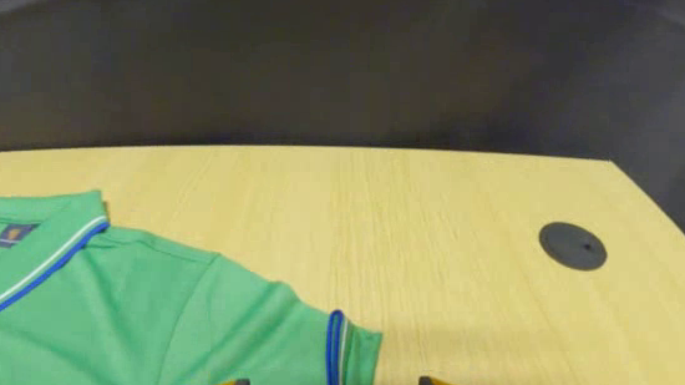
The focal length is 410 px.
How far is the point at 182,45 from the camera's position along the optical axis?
11.87 inches

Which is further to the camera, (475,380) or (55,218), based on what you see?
(55,218)

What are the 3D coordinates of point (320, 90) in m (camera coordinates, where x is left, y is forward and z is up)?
(0.018, 0.333, 0.100)

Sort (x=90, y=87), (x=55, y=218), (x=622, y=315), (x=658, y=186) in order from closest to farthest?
(x=622, y=315)
(x=55, y=218)
(x=90, y=87)
(x=658, y=186)

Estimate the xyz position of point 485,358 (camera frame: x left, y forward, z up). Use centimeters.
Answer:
(-6.9, 16.6, -8.9)

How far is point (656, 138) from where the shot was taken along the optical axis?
0.328m

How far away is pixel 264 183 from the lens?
0.301m

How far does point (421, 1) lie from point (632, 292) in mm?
282

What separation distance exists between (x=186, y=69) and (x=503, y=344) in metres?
0.335

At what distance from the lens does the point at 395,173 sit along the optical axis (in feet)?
1.037

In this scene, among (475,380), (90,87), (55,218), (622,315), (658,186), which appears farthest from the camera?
(658,186)

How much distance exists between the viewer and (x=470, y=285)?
210 mm

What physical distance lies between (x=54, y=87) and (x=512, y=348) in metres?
0.461

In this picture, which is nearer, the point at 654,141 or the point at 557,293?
the point at 557,293

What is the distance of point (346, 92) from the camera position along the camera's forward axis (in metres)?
0.334

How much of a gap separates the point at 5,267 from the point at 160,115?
21.6cm

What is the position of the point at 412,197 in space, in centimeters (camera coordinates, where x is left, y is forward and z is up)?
(-5.1, 28.7, -0.4)

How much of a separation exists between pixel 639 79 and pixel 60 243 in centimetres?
51.1

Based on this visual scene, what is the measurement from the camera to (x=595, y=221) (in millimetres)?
265

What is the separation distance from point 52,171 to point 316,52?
0.936ft

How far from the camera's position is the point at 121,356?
15.3 cm

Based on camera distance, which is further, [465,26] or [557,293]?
[465,26]

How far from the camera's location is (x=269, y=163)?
327 millimetres
